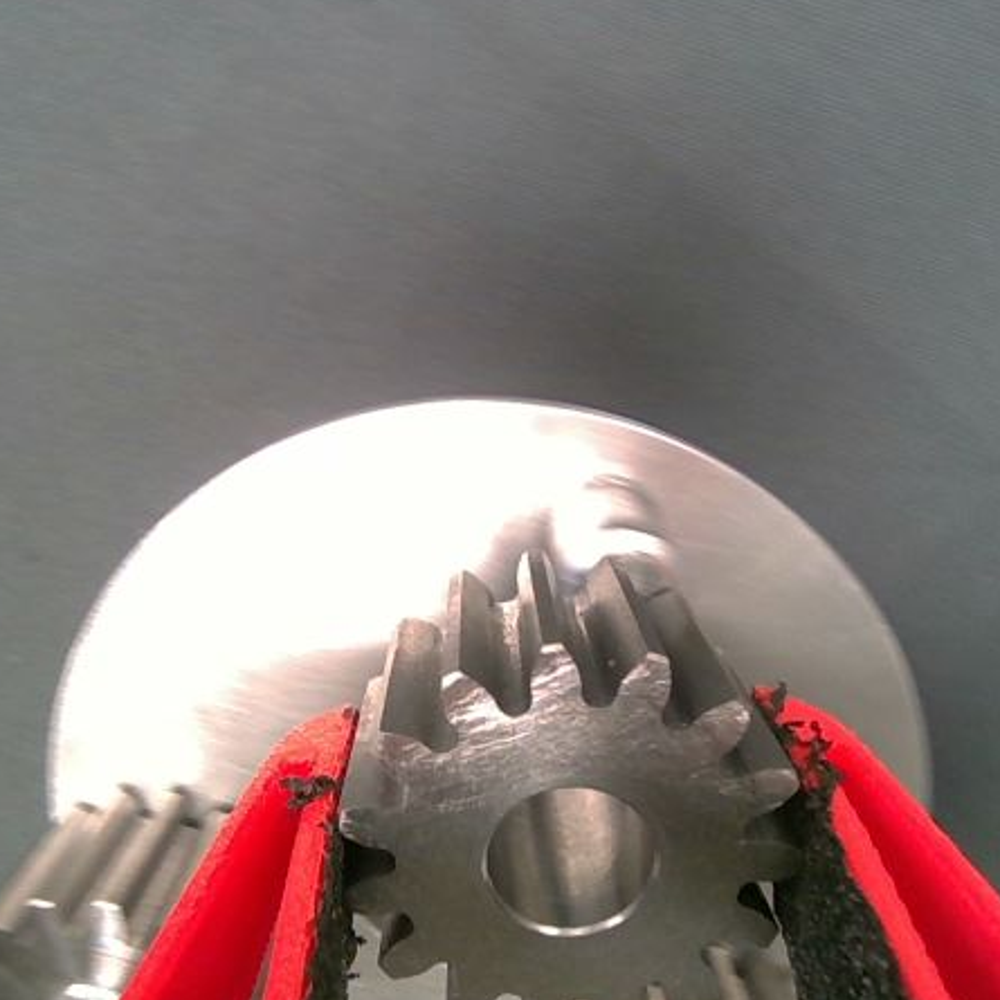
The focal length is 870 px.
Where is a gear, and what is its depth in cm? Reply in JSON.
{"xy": [569, 778], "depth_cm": 7.4}
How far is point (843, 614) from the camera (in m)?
0.129
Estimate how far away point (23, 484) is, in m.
0.128
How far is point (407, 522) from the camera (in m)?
0.123
